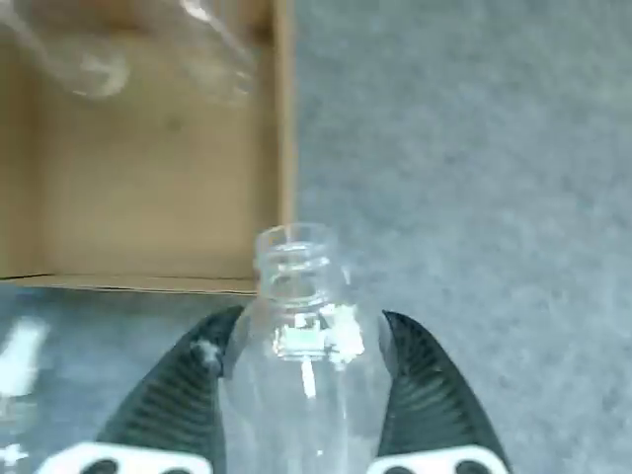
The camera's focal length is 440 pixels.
point (496, 93) depth value (cm) ... 27.2
dist point (283, 121) to point (102, 215) (cm) ... 12.5
point (66, 236) distance from point (496, 93) (cm) ... 27.0
point (283, 121) vs point (66, 236) nearer camera ... point (283, 121)
camera range to point (464, 243) (cm) ... 27.2
3D dist point (354, 128) to point (110, 296) (cm) ... 17.6
point (110, 296) depth value (cm) ... 26.5
